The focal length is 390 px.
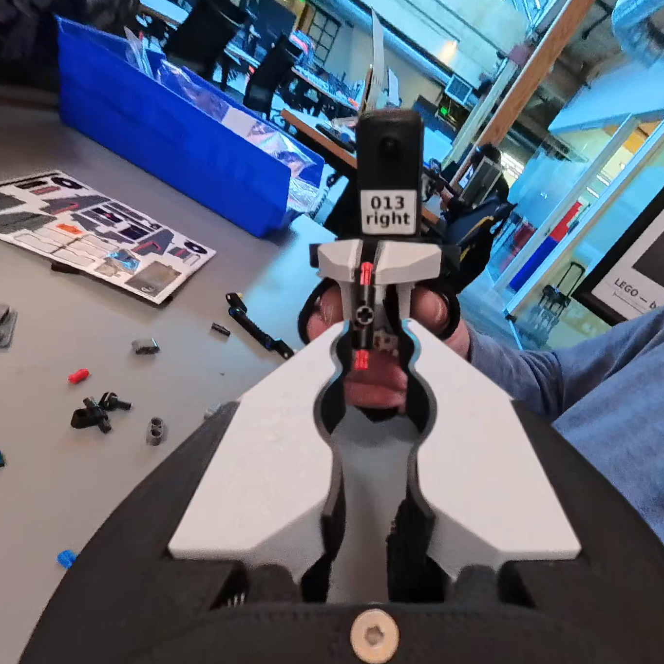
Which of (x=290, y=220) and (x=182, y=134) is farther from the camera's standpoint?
(x=290, y=220)

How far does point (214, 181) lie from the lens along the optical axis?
52.8cm

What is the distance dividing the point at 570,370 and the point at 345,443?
23.5 centimetres

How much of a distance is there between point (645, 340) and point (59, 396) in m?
0.433

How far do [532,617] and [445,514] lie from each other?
2.0cm

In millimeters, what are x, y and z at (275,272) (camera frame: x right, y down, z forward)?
(-63, -69, 496)

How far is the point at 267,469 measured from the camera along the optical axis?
0.077m

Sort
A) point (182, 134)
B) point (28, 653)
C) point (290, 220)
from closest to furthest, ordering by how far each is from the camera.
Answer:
1. point (28, 653)
2. point (182, 134)
3. point (290, 220)

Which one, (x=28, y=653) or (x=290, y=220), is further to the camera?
(x=290, y=220)

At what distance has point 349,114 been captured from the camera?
5.235 meters

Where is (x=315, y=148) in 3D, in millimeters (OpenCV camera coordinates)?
(-51, -769, 1769)

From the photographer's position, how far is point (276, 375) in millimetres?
105

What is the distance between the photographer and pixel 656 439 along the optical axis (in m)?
0.213

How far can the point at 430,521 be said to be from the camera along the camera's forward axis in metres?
0.064

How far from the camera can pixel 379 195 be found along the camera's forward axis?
0.281m

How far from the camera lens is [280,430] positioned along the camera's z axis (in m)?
0.086

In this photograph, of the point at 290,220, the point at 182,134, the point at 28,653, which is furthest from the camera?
the point at 290,220

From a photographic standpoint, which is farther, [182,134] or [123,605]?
[182,134]

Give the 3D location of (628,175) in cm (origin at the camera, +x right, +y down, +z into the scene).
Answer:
(275.3, -143.4, 345.4)

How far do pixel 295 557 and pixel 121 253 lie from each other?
0.353 m

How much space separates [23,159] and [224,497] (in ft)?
1.567

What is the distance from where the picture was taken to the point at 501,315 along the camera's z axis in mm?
4313

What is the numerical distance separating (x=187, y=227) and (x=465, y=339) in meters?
0.343
